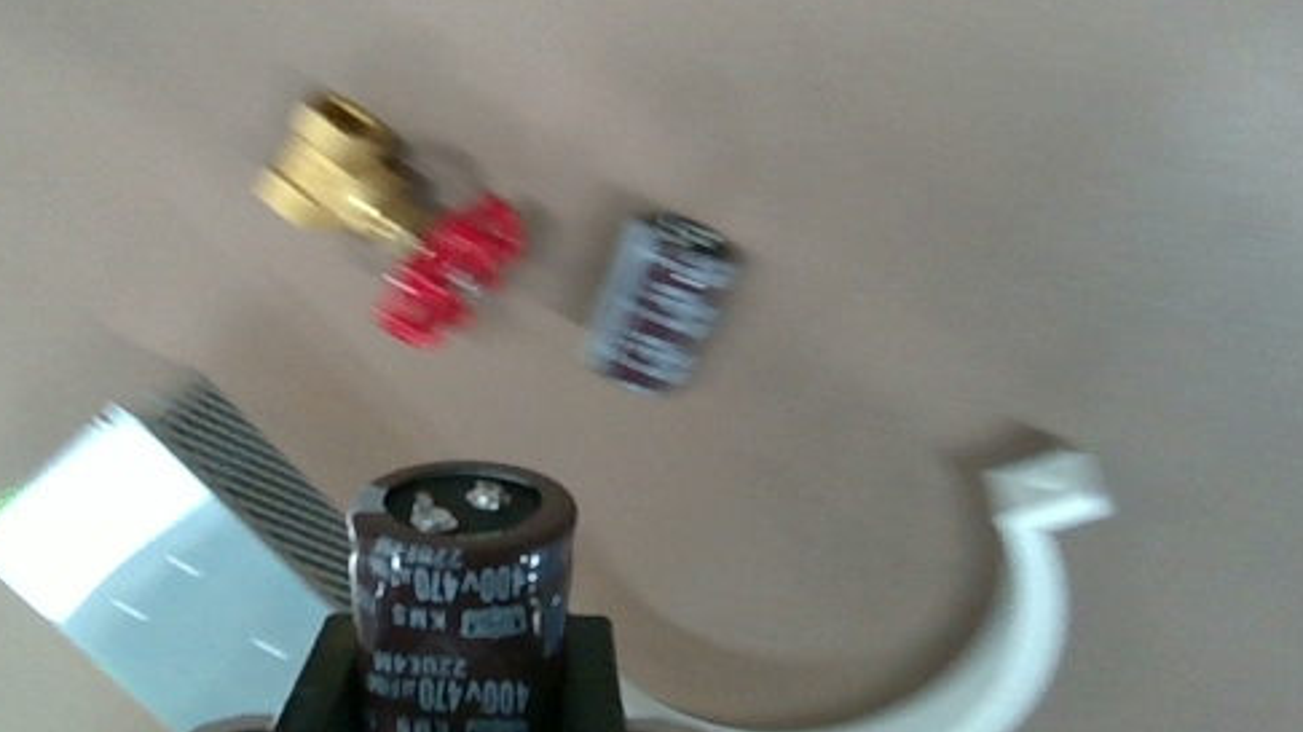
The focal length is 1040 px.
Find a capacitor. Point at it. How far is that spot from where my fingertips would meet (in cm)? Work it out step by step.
Where the fingertips would meet: at (463, 710), depth ≈ 16.4 cm
Capacitor: at (462, 545), depth ≈ 12.4 cm
Ahead = object depth − fingertip depth = 12.4 − 16.4 = -4.0 cm
Right of the fingertips ≈ 0.2 cm
Down from the fingertips ≈ -3.5 cm
Straight-line distance = √(ahead² + right² + down²) = √((-4.0)² + 0.2² + (-3.5)²) = 5.3 cm
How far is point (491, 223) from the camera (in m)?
0.291
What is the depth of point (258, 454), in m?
0.364
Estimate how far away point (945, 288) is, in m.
0.303
